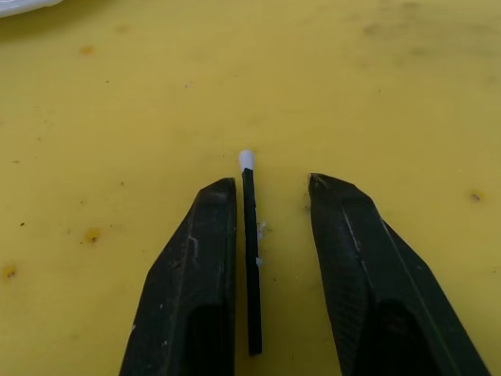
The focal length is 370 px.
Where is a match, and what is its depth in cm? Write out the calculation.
Location: (250, 251)
Endpoints: (247, 149), (256, 354)
Span in pixels = √((256 - 247)² + (354 - 149)²) = 205 px
Actual span ≈ 5.4 cm
Depth = focal length · actual span / span in pixels = 370 · 5.4 / 205 = 9.7 cm
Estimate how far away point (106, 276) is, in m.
0.088
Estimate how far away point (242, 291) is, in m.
0.085
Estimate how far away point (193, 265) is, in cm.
6.6
